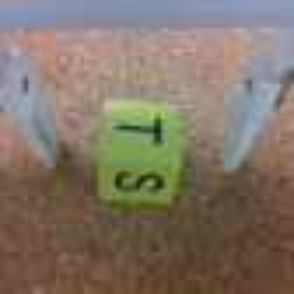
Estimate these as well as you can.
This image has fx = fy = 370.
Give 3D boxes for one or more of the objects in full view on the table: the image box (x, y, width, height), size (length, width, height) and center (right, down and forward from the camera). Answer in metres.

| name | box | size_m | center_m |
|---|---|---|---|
| yellow-green letter cube | [98, 98, 84, 105] | [0.067, 0.034, 0.034] | [-0.002, -0.010, 0.181] |

